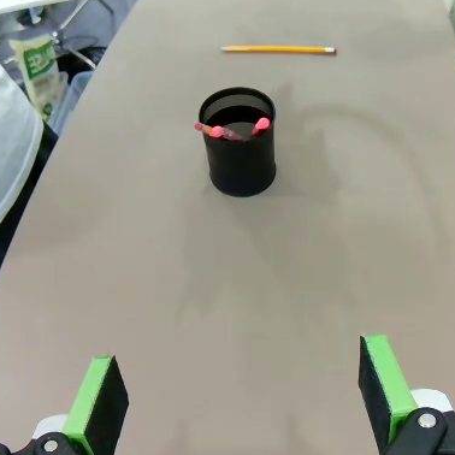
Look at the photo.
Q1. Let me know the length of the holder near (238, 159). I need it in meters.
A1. 0.126 m

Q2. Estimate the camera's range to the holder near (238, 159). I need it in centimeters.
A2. 45.8 cm

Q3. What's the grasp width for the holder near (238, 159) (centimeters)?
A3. 7.3 cm

